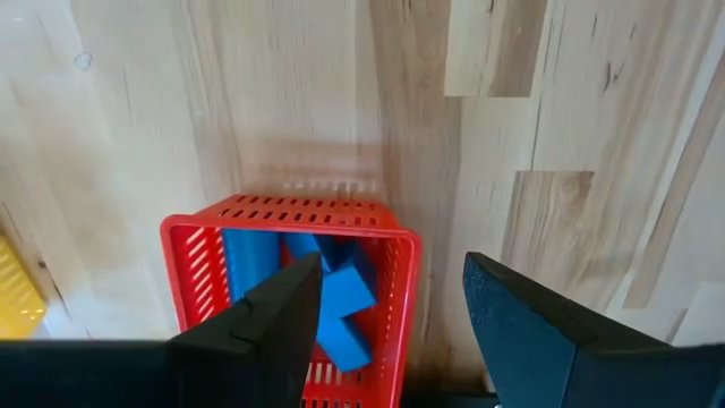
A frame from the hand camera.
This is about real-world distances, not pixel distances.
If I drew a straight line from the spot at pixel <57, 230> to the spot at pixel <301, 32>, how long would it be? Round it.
0.20m
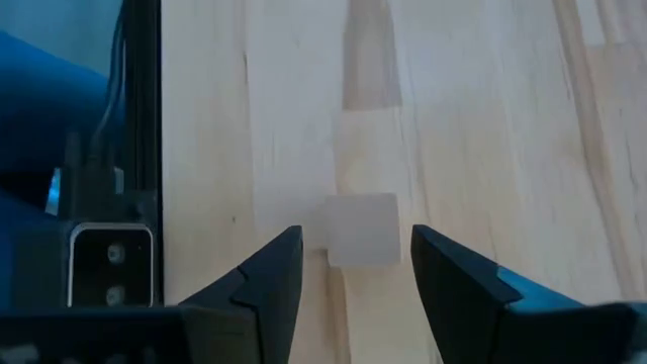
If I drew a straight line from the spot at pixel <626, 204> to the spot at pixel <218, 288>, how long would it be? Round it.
0.18m
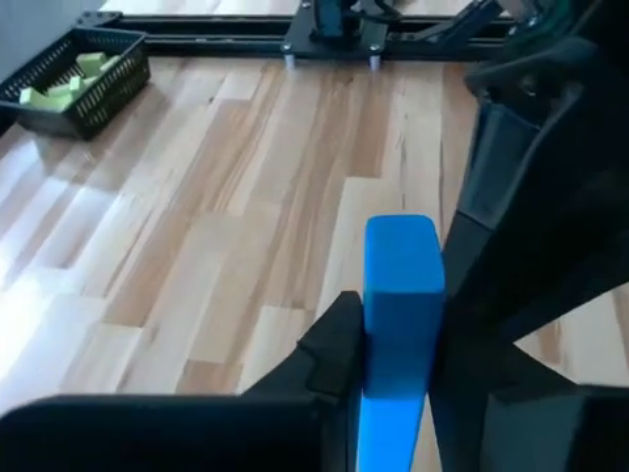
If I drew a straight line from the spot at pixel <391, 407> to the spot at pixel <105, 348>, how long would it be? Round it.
0.30m
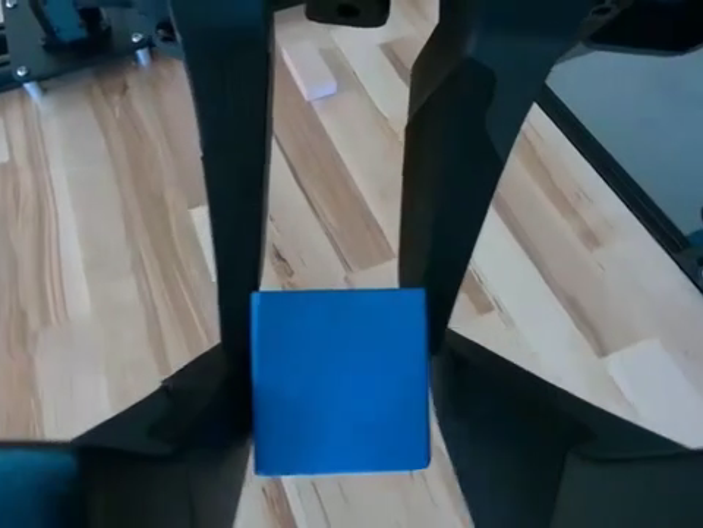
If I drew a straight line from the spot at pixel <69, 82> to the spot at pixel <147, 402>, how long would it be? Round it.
0.47m
